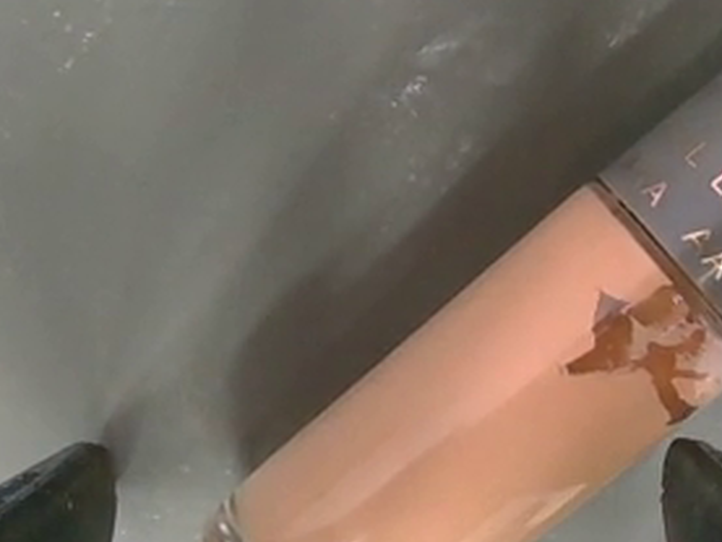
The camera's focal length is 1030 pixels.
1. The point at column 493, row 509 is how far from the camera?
Approximately 5.0 inches.
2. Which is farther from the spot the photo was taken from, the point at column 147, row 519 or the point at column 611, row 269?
Farther: the point at column 147, row 519
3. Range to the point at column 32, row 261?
Approximately 5.5 inches.
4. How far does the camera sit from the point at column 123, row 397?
5.9 inches from the camera.
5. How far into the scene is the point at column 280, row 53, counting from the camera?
About 5.2 inches.
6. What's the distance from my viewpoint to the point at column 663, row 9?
Looks like 5.2 inches.
